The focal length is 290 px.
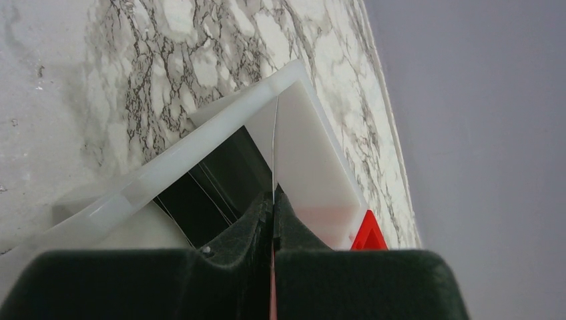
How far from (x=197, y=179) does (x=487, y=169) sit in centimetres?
45.9

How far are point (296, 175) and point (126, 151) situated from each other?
0.12 m

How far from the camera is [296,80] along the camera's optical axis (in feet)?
0.56

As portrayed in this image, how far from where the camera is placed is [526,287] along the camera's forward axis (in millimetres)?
461

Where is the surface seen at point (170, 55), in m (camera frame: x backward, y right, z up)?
(-0.198, -0.078, 0.073)

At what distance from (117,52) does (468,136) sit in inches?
18.95

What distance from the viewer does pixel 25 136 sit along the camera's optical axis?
0.443 feet

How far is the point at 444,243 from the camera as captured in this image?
52.5 cm

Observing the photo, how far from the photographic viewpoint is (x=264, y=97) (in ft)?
0.48

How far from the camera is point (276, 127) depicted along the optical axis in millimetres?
200

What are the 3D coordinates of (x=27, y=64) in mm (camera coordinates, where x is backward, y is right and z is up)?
(-139, -125, 47)

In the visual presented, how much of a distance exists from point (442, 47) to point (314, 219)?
38.1cm

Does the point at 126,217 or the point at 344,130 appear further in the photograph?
the point at 344,130

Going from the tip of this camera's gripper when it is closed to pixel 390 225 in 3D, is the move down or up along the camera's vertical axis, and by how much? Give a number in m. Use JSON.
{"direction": "down", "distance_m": 0.077}

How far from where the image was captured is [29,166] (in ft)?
0.44

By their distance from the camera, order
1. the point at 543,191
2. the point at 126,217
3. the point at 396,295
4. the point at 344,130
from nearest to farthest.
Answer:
the point at 396,295
the point at 126,217
the point at 344,130
the point at 543,191

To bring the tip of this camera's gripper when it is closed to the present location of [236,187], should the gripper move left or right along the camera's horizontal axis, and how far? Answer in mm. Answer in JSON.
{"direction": "left", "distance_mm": 28}

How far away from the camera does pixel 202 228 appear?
18.0 cm

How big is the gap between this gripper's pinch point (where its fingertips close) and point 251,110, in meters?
0.05

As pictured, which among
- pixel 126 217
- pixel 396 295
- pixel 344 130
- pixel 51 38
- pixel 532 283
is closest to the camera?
pixel 396 295

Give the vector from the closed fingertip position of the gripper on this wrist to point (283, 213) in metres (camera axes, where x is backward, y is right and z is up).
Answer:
(0.041, 0.005, -0.001)

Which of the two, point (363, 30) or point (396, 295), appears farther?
point (363, 30)

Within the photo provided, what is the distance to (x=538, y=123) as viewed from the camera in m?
0.39

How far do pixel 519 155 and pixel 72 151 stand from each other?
0.53m

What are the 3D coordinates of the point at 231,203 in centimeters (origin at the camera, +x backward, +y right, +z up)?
(-19.6, -3.6, -2.8)

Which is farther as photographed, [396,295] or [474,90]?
[474,90]

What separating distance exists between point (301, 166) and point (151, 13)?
145 millimetres
